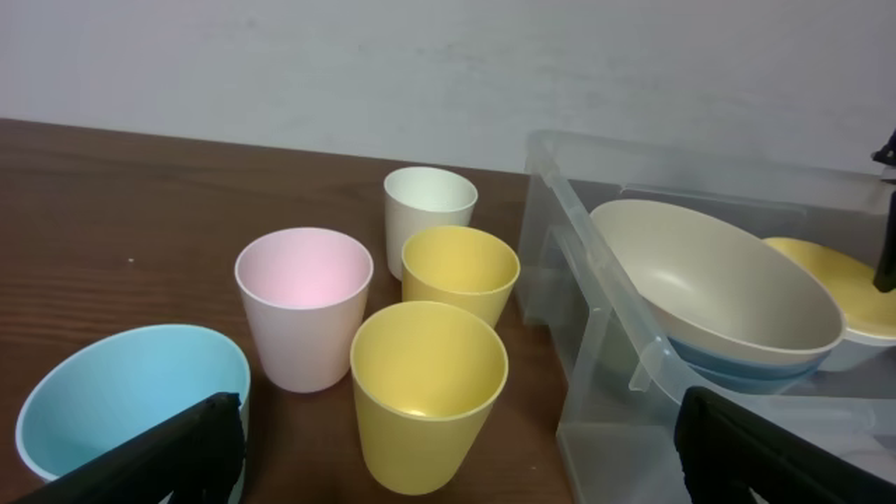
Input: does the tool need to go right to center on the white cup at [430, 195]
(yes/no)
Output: No
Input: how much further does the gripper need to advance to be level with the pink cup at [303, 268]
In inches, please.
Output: Something like 7.5 inches.
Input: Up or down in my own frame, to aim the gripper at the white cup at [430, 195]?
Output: Go down.
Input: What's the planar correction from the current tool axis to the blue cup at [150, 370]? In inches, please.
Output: The gripper should go 5.5 inches to the left and 2.7 inches down.
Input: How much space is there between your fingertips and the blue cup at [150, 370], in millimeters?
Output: About 181 millimeters.
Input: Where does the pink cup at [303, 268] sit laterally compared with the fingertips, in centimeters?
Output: About 9.6 centimeters to the left.
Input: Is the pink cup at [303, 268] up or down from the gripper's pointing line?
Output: It's down in the gripper's frame.
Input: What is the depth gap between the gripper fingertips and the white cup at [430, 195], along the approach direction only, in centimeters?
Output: About 30.9 centimeters.
